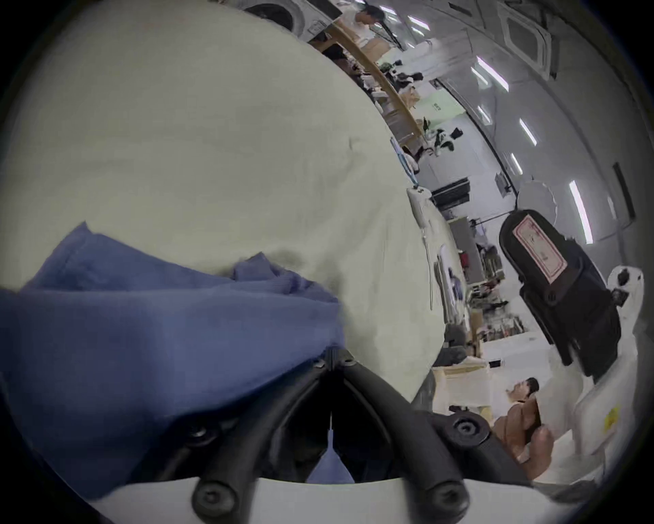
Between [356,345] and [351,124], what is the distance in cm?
37.0

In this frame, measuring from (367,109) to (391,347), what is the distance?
726 millimetres

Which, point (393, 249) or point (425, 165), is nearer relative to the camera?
point (393, 249)

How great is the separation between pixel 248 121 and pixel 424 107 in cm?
546.7

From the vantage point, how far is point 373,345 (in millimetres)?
170

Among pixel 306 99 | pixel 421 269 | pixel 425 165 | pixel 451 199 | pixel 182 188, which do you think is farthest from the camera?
pixel 451 199

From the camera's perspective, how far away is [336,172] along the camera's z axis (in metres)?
0.200

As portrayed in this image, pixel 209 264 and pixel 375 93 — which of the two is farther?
pixel 375 93

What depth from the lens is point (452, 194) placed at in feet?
14.515

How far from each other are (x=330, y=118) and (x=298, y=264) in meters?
0.254

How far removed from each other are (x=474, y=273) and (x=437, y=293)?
10.227ft

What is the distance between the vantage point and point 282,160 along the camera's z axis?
0.141 m

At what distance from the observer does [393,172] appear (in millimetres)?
424

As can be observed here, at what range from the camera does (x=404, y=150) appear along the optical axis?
10.624ft

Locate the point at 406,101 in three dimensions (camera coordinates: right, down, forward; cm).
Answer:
(93.5, -189.4, 163.8)

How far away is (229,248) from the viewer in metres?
0.092

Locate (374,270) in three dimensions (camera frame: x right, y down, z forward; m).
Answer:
(0.050, 0.008, 0.202)

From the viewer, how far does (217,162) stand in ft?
0.313

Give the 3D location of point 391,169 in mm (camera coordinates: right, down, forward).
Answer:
(153, -221, 413)

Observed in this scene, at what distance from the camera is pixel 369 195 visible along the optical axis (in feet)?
0.816

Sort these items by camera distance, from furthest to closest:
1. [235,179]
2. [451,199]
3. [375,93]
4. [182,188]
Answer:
[451,199] > [375,93] > [235,179] > [182,188]

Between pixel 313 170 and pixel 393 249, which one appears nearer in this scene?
pixel 313 170

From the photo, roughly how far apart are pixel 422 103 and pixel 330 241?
18.448 feet
